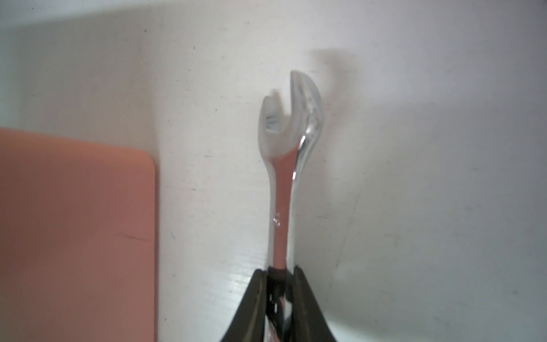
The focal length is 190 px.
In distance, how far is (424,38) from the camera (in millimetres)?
80

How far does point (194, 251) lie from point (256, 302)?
5.7 cm

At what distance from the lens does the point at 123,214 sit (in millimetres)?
94

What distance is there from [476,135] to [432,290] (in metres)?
0.064

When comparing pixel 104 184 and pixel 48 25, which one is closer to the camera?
pixel 104 184

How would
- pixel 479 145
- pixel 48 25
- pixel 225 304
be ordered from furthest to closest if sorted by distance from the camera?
1. pixel 48 25
2. pixel 225 304
3. pixel 479 145

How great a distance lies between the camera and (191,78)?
0.106 m

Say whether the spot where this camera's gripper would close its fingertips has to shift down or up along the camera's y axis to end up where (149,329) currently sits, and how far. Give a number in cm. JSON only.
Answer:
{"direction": "down", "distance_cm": 3.9}

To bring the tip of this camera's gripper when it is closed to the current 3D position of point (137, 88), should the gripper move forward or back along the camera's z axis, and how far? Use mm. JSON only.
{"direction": "forward", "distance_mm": 20}

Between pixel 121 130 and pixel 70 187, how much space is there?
5.9 centimetres

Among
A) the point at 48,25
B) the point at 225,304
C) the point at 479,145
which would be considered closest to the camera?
the point at 479,145

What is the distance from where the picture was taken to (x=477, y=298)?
80 millimetres

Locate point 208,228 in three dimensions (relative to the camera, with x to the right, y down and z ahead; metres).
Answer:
(-0.037, 0.031, 0.109)

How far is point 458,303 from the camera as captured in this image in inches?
3.23

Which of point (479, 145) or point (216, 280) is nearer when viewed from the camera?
point (479, 145)

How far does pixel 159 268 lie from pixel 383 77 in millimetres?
156

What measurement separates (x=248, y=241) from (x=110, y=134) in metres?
0.109

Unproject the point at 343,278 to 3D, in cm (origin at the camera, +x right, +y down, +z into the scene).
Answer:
(3.4, 4.9, 9.3)

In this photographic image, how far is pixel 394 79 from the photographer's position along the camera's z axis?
0.083 meters

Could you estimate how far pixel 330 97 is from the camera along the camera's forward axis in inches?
3.53

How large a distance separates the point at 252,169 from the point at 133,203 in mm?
63

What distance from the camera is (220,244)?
4.26 inches

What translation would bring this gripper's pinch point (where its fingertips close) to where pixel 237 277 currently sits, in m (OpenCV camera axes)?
(-0.021, 0.005, 0.012)

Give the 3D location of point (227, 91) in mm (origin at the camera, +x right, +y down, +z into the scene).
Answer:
(-24, -39, 102)

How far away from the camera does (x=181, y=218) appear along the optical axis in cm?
11.3

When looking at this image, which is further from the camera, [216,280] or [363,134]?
[216,280]

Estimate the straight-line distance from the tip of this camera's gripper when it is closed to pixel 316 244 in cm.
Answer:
2.6
